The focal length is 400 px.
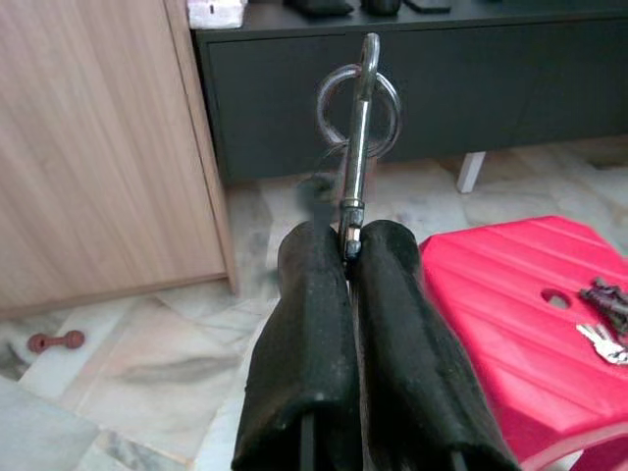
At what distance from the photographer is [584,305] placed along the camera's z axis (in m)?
0.451

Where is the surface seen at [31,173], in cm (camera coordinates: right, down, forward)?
(-46.8, -10.7, 64.9)

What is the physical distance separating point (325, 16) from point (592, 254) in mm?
663

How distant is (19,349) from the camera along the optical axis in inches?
34.60

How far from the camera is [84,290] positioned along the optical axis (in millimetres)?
869

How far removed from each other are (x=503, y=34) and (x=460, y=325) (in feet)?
2.404

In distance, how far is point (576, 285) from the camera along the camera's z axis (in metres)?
0.475

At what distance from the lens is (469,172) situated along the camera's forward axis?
1252 mm

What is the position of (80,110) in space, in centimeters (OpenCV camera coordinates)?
(-35.6, -19.3, 59.7)

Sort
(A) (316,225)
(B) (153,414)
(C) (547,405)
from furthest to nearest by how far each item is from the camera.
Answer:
(B) (153,414) > (C) (547,405) > (A) (316,225)

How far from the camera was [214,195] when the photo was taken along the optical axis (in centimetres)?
77.8

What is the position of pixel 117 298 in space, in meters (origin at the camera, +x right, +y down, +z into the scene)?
(-0.482, 0.147, 0.958)

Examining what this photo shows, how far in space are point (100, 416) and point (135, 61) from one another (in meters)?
0.667

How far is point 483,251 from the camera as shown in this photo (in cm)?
51.2

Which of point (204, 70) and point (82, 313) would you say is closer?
point (204, 70)

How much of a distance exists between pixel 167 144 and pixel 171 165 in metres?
0.042

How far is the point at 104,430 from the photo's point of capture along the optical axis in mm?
768

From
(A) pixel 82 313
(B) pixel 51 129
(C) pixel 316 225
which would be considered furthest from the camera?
(A) pixel 82 313

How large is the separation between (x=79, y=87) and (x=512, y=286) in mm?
648

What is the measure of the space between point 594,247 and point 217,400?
71.6 centimetres

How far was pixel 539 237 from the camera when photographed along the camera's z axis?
53.3 cm

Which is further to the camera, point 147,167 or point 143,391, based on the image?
point 143,391

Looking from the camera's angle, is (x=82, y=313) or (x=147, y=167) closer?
(x=147, y=167)
